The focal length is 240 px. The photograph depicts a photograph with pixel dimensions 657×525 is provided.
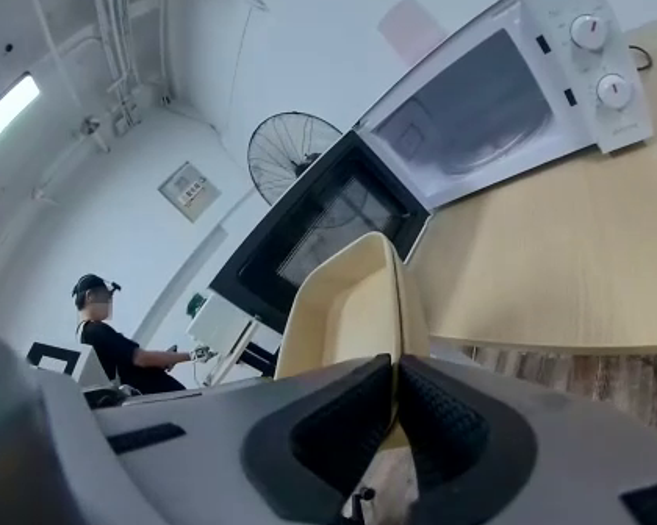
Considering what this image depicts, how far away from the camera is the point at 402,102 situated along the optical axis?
1.090 feet

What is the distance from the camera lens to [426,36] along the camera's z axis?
26.6 centimetres

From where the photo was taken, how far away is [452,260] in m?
0.360

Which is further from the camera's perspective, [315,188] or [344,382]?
[315,188]

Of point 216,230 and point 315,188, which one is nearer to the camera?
point 315,188

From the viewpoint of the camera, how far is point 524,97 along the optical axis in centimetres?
22.0

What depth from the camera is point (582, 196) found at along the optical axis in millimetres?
190

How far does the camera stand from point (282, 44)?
4.432ft

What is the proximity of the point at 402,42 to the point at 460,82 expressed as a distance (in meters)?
0.127

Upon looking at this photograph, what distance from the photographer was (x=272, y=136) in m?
1.378

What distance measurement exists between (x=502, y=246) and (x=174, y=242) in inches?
128.01

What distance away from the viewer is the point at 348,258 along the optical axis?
0.227m

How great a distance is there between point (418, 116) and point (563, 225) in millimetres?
301

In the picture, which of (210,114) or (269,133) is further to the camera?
(210,114)

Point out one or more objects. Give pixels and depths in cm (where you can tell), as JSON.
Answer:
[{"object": "person", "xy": [110, 342]}, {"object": "container", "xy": [337, 313], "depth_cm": 23.7}, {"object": "microwave", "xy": [510, 92], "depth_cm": 23.0}]

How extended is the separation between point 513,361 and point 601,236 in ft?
2.908

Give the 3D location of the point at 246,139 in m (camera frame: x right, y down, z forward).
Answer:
(-1.016, -1.401, 2.624)

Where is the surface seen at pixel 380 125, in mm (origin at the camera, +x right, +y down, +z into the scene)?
(90, -262, 403)
